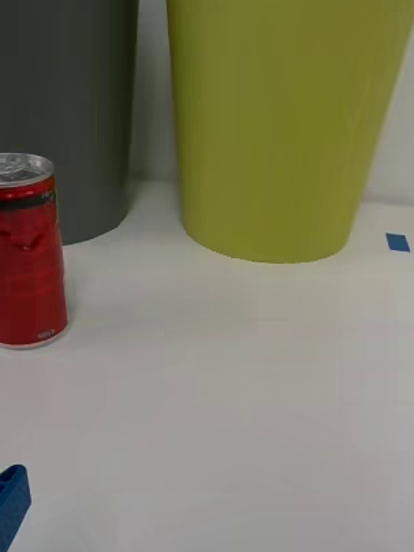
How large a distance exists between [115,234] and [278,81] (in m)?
0.19

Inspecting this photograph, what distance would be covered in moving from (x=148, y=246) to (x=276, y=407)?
0.711 ft

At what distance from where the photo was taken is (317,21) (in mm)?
346

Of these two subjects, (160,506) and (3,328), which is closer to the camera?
(160,506)

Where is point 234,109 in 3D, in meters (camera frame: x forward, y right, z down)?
(0.389, 0.020, -0.117)

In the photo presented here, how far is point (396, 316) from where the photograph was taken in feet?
1.26

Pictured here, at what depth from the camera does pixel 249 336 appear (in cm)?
35.2

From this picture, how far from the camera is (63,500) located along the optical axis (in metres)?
0.23

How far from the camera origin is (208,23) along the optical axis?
0.37 metres

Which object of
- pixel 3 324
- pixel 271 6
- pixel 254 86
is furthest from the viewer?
pixel 254 86

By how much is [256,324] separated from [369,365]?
80 millimetres

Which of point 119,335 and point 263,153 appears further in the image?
point 263,153

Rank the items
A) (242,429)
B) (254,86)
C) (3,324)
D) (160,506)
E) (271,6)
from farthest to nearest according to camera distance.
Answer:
(254,86) > (271,6) > (3,324) > (242,429) > (160,506)

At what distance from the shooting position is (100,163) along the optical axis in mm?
443

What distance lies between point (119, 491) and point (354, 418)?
132mm

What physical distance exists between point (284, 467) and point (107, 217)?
291 mm

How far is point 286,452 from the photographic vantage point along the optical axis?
262mm

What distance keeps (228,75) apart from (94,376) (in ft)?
0.73

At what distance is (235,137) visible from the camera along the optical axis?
0.40 metres

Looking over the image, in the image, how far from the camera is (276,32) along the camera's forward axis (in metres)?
0.35

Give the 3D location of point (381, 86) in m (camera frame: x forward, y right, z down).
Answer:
(0.393, 0.127, -0.136)

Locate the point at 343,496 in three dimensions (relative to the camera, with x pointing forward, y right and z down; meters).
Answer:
(0.239, 0.064, 0.103)

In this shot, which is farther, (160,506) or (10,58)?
(10,58)
